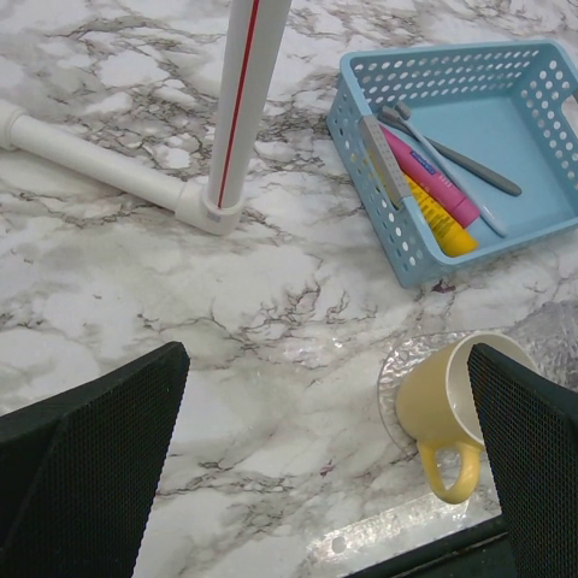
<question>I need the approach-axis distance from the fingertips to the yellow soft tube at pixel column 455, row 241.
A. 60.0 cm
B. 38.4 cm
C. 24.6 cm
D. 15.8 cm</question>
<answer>C</answer>
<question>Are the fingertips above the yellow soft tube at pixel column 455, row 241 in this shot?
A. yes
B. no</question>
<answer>B</answer>
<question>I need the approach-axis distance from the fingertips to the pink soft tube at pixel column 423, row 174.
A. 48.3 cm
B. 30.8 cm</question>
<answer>B</answer>
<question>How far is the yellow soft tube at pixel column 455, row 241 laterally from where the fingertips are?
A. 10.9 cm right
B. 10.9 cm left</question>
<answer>A</answer>
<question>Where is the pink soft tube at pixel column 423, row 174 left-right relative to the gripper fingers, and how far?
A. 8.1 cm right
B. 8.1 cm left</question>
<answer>A</answer>
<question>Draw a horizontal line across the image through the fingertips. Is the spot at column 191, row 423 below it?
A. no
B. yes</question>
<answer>B</answer>
